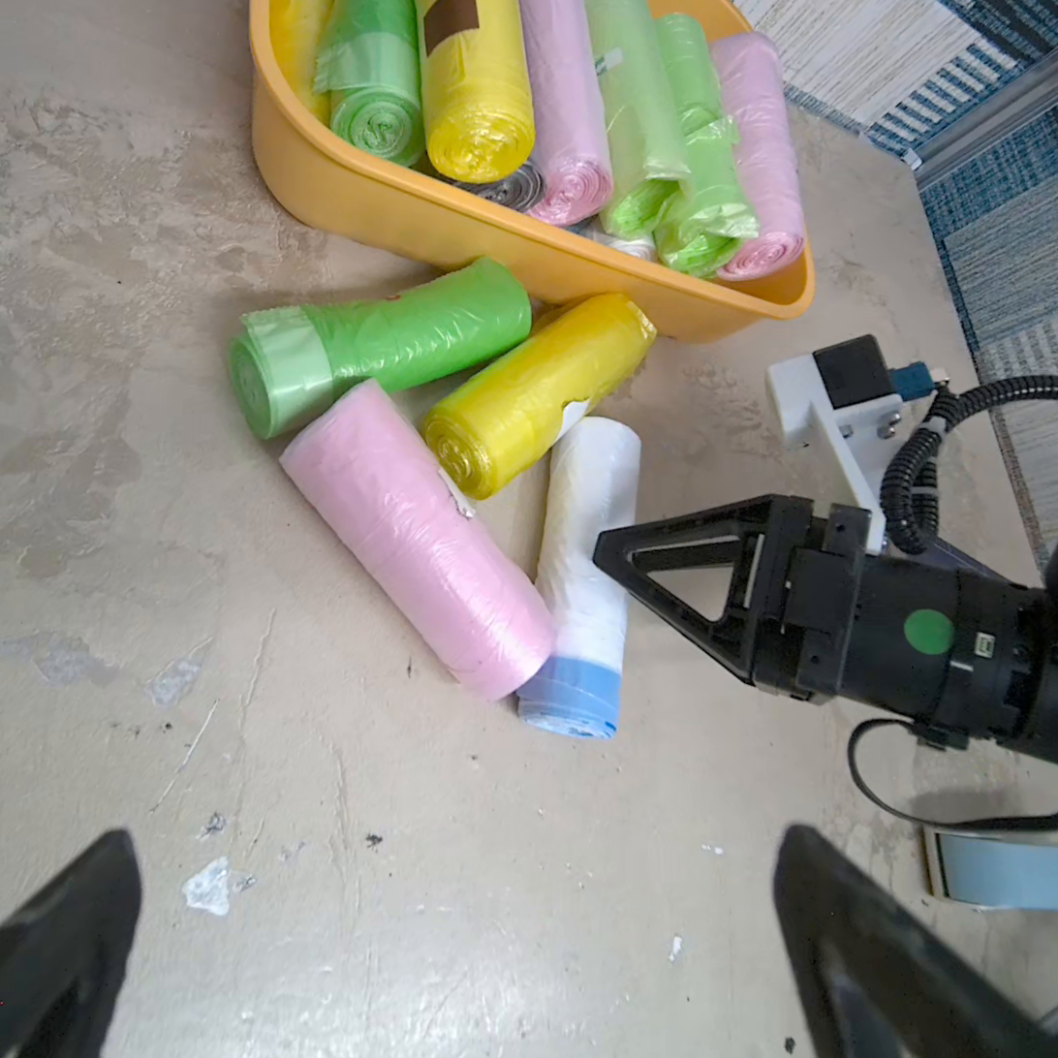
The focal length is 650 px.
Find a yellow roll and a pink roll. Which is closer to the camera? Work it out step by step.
Yellow roll: at (502, 419), depth ≈ 29.8 cm
Pink roll: at (359, 463), depth ≈ 26.1 cm
Comparison: 26.1 < 29.8
Closer to the camera: pink roll
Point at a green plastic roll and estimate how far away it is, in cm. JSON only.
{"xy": [308, 350], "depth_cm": 26.4}
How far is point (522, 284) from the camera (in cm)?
35.1
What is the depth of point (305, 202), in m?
0.30
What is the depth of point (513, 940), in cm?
27.8
